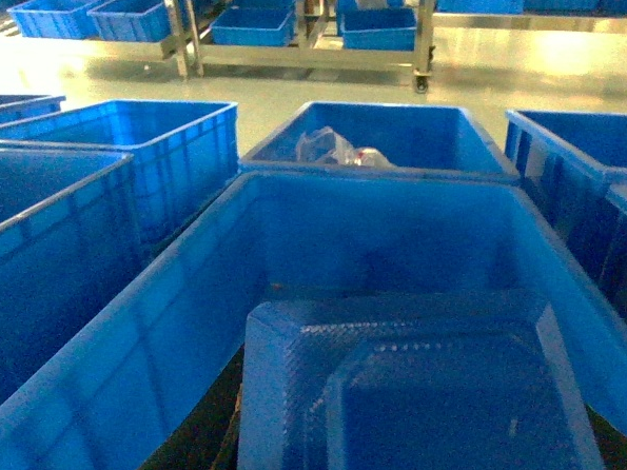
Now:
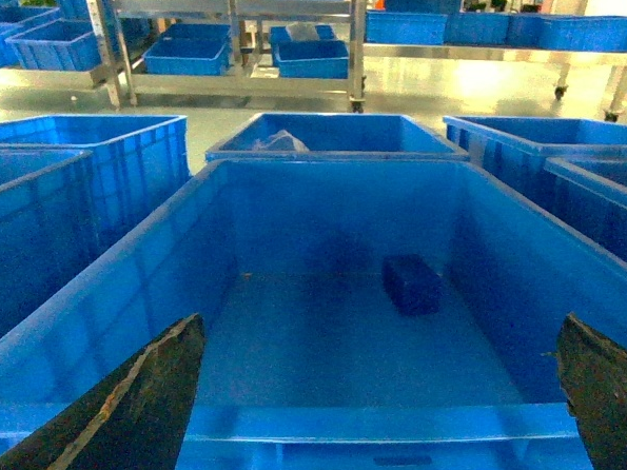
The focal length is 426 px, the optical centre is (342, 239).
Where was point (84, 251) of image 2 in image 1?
[124, 253]
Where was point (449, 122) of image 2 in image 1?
[511, 119]
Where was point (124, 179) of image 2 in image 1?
[168, 176]
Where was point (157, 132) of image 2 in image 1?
[204, 124]
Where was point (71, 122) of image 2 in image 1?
[131, 107]
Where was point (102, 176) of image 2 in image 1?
[145, 176]
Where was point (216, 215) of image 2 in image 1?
[241, 235]
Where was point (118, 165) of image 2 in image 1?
[162, 164]
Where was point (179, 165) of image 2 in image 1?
[228, 155]
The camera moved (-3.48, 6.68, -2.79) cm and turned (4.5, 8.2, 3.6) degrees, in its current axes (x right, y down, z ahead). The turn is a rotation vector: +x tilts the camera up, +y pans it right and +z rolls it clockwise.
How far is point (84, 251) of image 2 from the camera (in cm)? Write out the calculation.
Match in image 1: (124, 253)
Lens distortion: small
With the camera's turn undone = (124, 253) rotated by (-4.5, -8.2, -3.6) degrees = (41, 307)
Parallax in y = 307 − 251 = 56 px
Pixels from centre = 307 − 239 = 68 px
Depth = (focal length × move down − pixels from centre × move ahead) ÷ parallax = (426 × 6.68 − 68 × (-2.79)) ÷ 56 = (2845.68 − (-189.72)) ÷ 56 = 3035.4 ÷ 56 = 54.2 cm
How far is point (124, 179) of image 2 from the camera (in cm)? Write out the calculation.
Match in image 1: (168, 176)
Lens distortion: small
With the camera's turn undone = (168, 176) rotated by (-4.5, -8.2, -3.6) degrees = (91, 220)
Parallax in y = 220 − 179 = 41 px
Pixels from centre = 220 − 239 = -19 px
Depth = (focal length × move down − pixels from centre × move ahead) ÷ parallax = (426 × 6.68 − (-19) × (-2.79)) ÷ 41 = (2845.68 − 53.01) ÷ 41 = 2792.67 ÷ 41 = 68.1 cm
